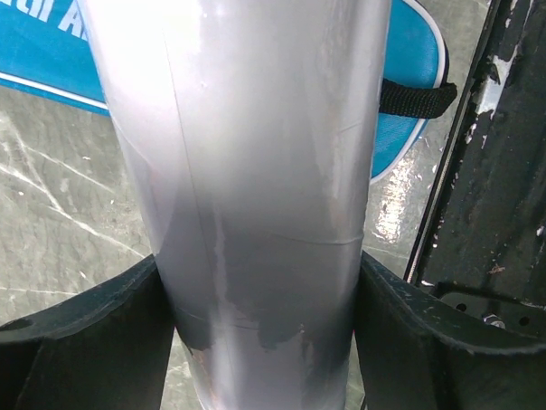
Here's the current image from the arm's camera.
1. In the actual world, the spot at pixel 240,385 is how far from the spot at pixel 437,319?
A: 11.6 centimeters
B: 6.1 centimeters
B
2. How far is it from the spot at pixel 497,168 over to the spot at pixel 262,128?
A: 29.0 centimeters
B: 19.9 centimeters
B
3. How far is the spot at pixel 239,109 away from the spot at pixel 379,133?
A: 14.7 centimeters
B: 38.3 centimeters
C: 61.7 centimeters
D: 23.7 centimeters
A
